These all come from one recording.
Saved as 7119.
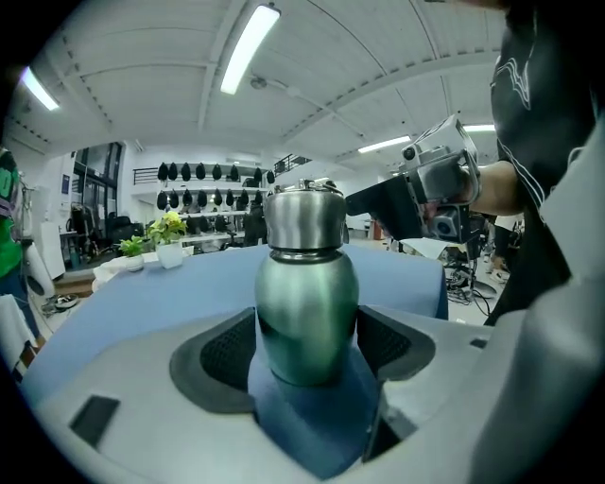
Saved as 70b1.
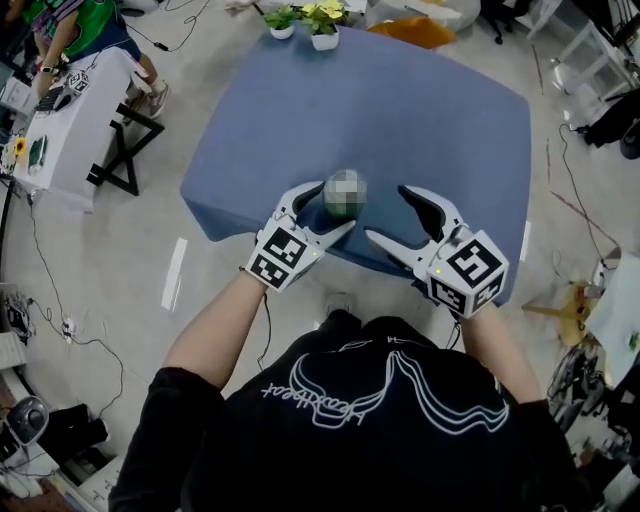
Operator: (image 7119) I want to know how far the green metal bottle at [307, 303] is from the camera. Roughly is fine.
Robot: 62 mm
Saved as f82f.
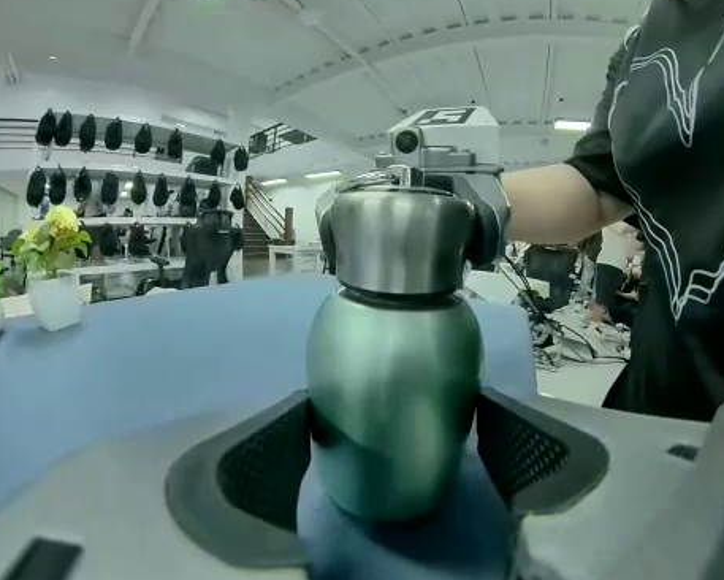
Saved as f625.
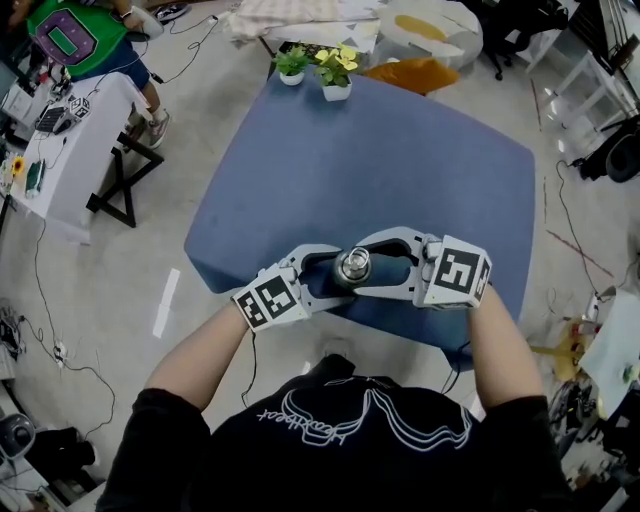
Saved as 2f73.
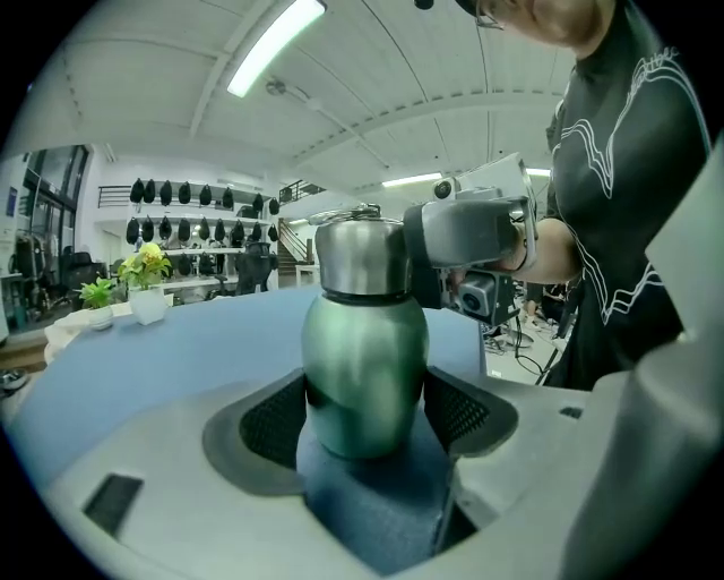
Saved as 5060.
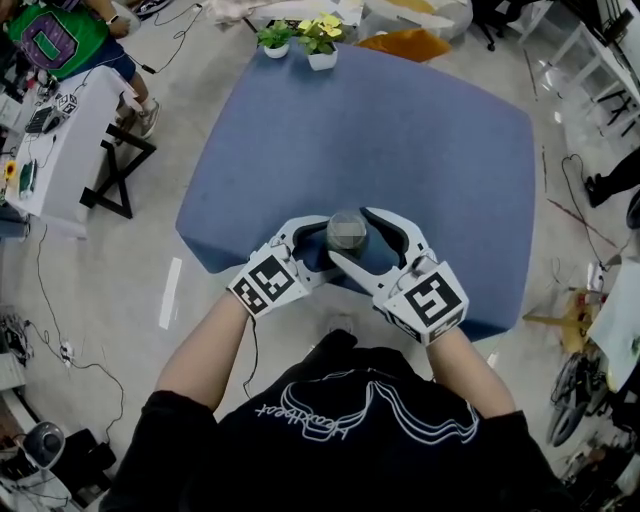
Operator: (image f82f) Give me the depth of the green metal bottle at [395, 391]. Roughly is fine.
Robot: 83 mm
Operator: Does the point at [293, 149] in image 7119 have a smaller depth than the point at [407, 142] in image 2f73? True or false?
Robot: False
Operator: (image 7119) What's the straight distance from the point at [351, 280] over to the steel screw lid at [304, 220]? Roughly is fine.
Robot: 40 mm
